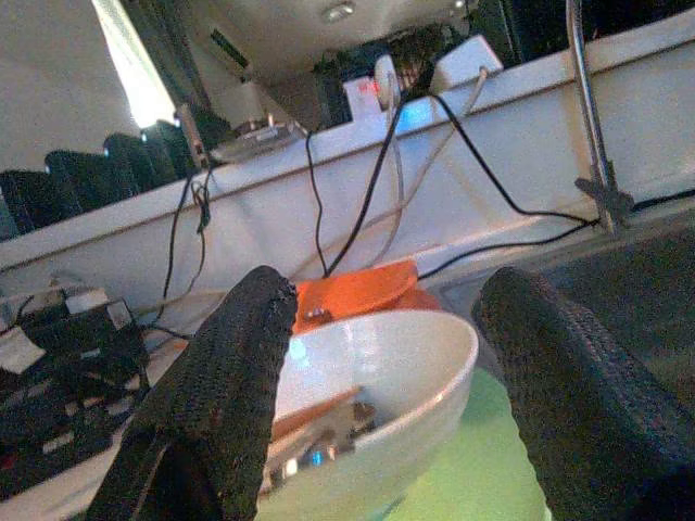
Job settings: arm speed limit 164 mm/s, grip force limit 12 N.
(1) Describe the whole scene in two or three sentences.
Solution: Two dark, textured gripper fingers reach towards a white bowl with some items in it, which sits above something flat and light green. An orange object is behind the bowl, and dark equipment with cables is off to the left. Further back, black and white cables hang down from a white ledge that holds several devices.
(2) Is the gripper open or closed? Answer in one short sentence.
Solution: The gripper is open.
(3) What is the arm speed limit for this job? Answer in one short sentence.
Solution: The arm speed limit is 164 mm/s.
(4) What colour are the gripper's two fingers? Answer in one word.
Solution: Black
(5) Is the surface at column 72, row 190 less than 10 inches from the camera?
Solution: No.
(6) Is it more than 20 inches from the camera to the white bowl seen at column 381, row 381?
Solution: No.
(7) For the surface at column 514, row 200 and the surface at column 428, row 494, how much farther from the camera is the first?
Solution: 15.4 inches.
